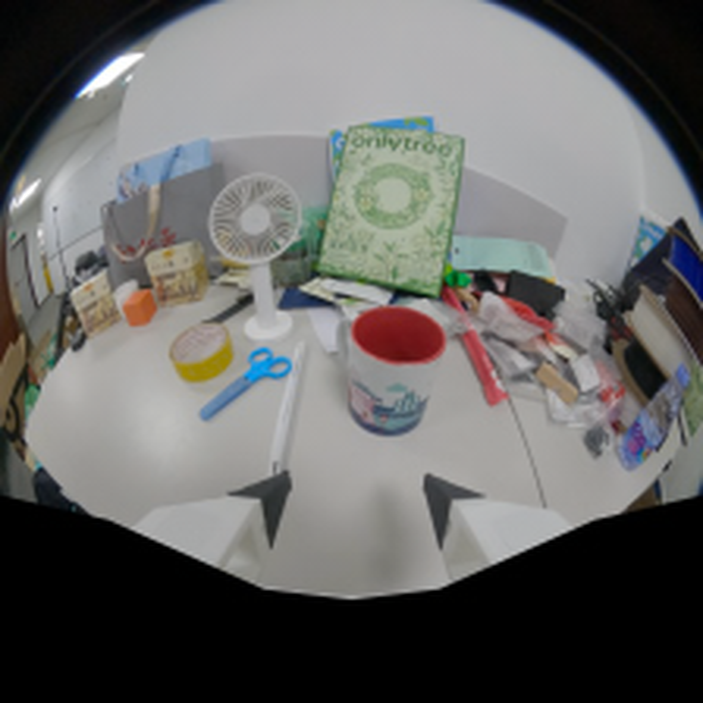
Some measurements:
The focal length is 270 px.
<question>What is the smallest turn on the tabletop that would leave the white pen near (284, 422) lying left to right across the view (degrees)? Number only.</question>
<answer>88</answer>
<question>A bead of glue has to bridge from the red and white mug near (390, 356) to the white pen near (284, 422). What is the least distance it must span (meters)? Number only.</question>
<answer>0.046</answer>
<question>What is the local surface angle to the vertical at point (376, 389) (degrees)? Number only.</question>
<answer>1</answer>
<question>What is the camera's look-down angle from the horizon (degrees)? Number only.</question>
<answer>40</answer>
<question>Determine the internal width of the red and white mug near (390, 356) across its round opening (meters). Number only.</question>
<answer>0.076</answer>
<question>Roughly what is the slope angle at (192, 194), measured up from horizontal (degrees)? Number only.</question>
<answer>85</answer>
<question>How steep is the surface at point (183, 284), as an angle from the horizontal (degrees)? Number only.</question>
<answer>88</answer>
